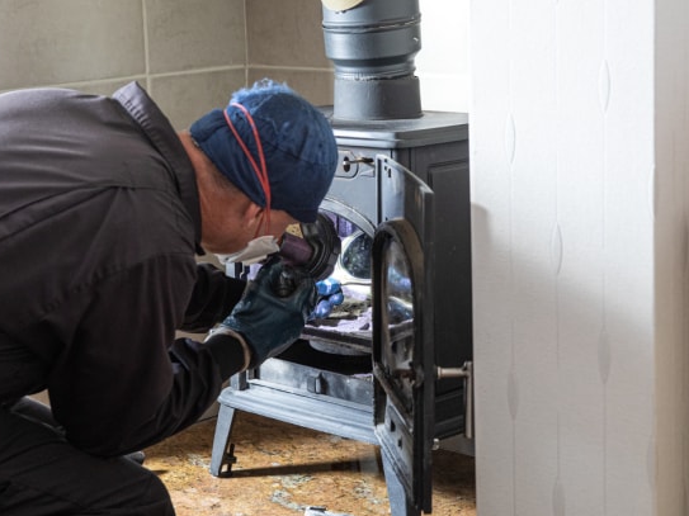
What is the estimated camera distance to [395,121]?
262 cm

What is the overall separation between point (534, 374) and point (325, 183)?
49 centimetres

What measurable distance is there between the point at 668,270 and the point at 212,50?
1.60 metres

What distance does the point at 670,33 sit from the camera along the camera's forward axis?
76.4 inches

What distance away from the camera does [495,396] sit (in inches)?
87.6

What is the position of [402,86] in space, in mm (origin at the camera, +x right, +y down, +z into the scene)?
(121, -356, 2632)

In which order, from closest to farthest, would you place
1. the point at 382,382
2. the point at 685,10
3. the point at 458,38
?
1. the point at 685,10
2. the point at 382,382
3. the point at 458,38

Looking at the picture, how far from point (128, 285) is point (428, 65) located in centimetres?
127

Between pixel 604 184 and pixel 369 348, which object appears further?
pixel 369 348

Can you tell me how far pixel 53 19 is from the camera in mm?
2853

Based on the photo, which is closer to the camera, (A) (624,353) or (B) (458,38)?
(A) (624,353)

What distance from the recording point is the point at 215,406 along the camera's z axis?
334 centimetres

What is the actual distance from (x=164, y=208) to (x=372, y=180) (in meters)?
0.72

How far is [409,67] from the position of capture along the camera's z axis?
2.65 m

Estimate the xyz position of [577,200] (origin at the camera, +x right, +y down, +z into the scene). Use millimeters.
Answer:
(380, -93, 2055)

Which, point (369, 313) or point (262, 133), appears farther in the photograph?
point (369, 313)

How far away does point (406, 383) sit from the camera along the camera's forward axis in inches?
86.3

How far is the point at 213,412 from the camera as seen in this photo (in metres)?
3.32

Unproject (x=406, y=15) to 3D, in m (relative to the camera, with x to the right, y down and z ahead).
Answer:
(0.13, -0.50, 2.60)

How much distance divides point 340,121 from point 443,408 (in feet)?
2.09

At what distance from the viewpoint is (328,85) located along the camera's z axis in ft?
10.3

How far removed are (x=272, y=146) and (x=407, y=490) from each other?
2.06 ft

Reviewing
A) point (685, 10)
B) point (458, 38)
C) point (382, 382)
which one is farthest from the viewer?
point (458, 38)
